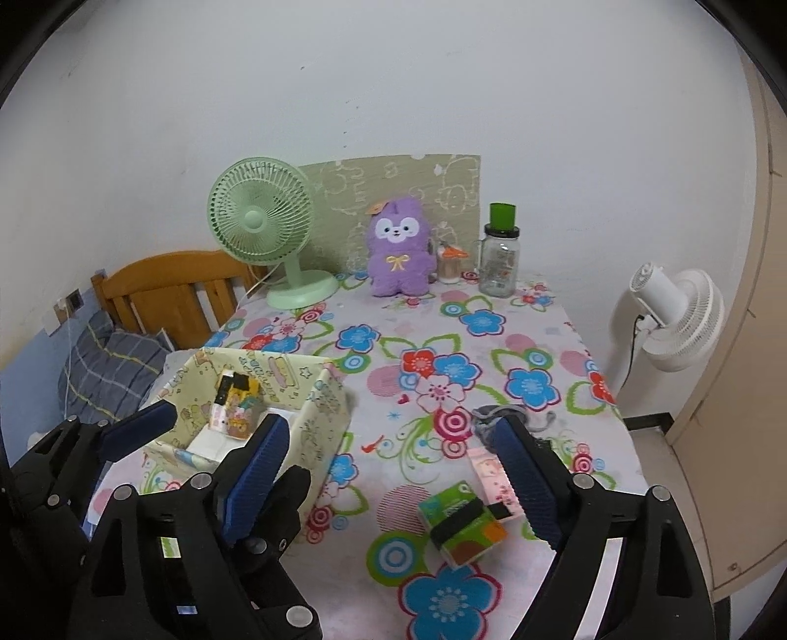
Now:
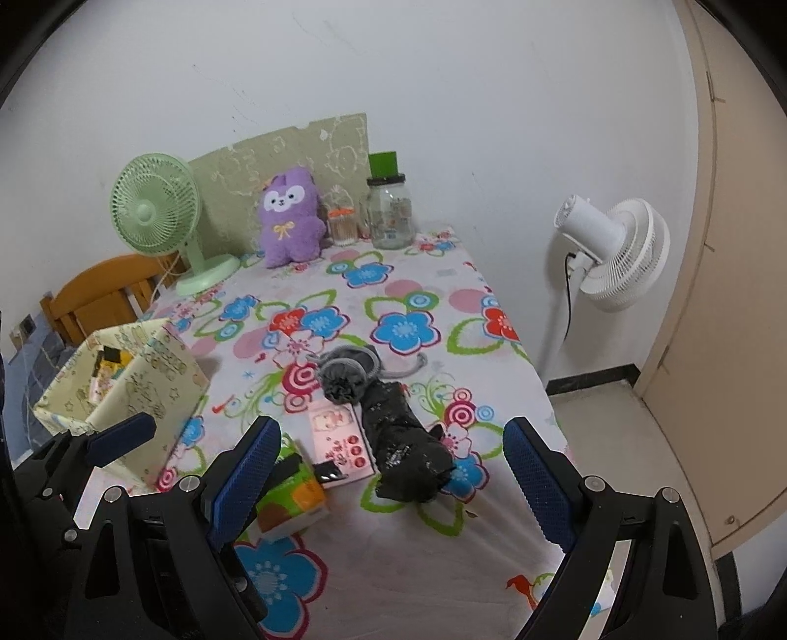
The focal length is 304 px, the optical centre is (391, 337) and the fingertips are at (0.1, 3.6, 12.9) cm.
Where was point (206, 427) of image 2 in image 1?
[359, 466]
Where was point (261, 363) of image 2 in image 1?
[406, 405]
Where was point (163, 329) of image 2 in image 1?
[327, 371]
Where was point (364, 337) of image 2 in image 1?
[499, 390]
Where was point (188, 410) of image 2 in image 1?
[335, 448]
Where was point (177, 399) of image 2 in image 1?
[332, 439]
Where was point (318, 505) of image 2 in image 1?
[501, 538]
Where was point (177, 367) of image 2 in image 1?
[335, 407]
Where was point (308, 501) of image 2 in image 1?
[498, 537]
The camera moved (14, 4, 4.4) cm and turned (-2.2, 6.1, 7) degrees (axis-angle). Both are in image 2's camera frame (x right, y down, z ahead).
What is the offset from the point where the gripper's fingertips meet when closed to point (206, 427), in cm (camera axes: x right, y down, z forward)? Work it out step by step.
In image 1: (359, 466)
Lens distortion: too large to triangulate
Depth ≈ 26.1 cm
Right of the camera ≈ -19.1 cm
Down from the camera ≈ 9.2 cm
From the fingertips = (right, down, depth) − fingertips = (-19.1, 9.2, 26.1) − (0.1, 3.6, 12.9) = (-19.2, 5.6, 13.2) cm
Between the fingers? no
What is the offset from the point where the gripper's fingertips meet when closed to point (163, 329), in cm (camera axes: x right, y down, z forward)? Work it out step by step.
In image 1: (327, 371)
Lens distortion: too large to triangulate
Depth ≈ 24.2 cm
Right of the camera ≈ -22.9 cm
Down from the camera ≈ -0.8 cm
From the fingertips = (right, down, depth) − fingertips = (-22.9, -0.8, 24.2) − (0.1, 3.6, 12.9) = (-23.0, -4.4, 11.3) cm
Between the fingers? no
